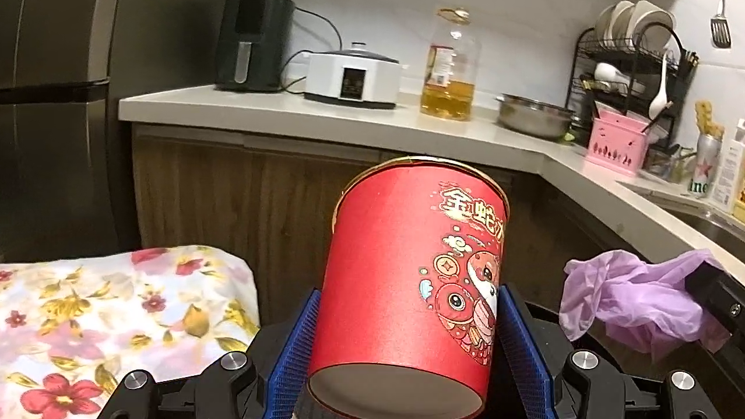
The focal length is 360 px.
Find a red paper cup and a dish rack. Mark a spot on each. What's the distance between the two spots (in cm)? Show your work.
Red paper cup: at (406, 318), depth ≈ 8.8 cm
Dish rack: at (629, 55), depth ≈ 89.6 cm
Offset in the image plane ≈ 85.4 cm
Depth offset = 89.6 − 8.8 = 80.8 cm
Total distance = √(offset in the image plane² + depth offset²) = √(85.4² + 80.8²) = 117.6 cm
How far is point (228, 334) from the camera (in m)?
0.304
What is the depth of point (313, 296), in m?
0.109
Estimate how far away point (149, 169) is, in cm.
69.1
